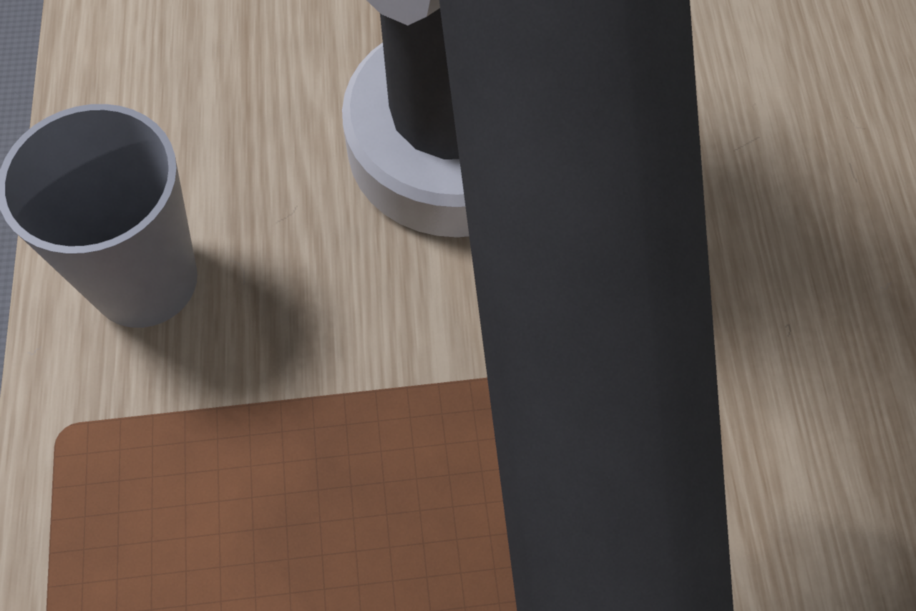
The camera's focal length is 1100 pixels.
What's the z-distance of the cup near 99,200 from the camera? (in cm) 49
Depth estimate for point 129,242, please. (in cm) 42
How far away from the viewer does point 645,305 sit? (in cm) 27
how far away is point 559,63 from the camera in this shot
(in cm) 25
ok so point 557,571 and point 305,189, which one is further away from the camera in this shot point 305,189
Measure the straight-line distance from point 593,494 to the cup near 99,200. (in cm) 30
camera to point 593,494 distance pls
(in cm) 28
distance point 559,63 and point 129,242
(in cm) 23
